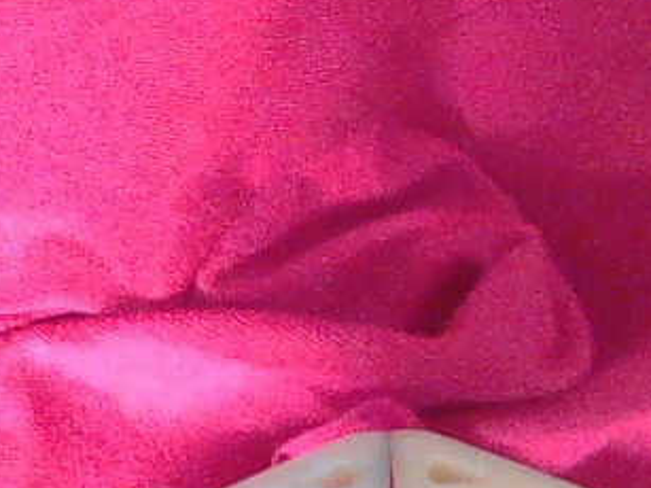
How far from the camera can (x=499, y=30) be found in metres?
0.115

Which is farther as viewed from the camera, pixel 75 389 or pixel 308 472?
pixel 75 389

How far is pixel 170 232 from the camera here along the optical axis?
11.9 centimetres

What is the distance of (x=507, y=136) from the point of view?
121 mm

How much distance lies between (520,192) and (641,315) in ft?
0.085

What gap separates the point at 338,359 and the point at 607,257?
4.4 cm

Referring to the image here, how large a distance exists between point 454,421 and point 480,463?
40 millimetres

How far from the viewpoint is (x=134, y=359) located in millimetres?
124

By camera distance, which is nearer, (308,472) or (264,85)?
(308,472)

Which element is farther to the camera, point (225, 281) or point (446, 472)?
point (225, 281)

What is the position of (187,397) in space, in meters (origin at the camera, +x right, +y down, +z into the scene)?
(-0.020, 0.022, 0.125)

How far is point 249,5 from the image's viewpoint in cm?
10.8

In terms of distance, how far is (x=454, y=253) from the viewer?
119 mm

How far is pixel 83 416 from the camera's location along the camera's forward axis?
0.422 feet

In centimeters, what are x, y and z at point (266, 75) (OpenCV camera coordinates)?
(-0.8, -2.3, 11.1)

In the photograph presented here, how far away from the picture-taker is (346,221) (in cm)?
11.9

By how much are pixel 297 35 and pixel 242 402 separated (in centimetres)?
5.3

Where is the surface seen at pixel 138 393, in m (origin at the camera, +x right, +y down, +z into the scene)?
(-0.027, 0.022, 0.127)

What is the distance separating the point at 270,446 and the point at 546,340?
4.2 cm

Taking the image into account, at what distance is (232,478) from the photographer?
0.412 ft

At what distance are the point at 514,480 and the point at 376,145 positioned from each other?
5.4cm
